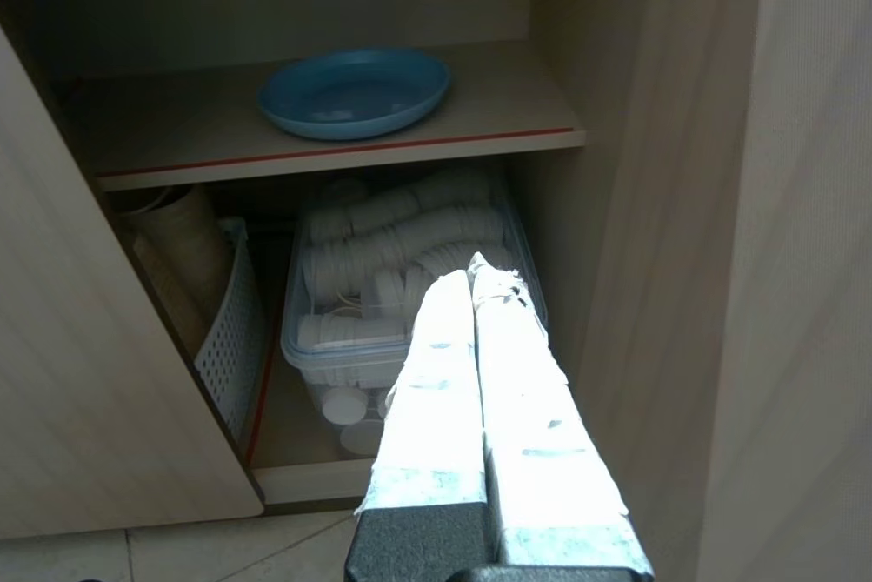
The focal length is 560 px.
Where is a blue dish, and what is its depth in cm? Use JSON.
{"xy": [351, 94], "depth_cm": 60.9}
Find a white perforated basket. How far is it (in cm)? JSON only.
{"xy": [228, 359], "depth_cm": 73.3}
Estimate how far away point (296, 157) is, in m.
0.515
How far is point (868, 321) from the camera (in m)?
0.224
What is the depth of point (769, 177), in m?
0.268
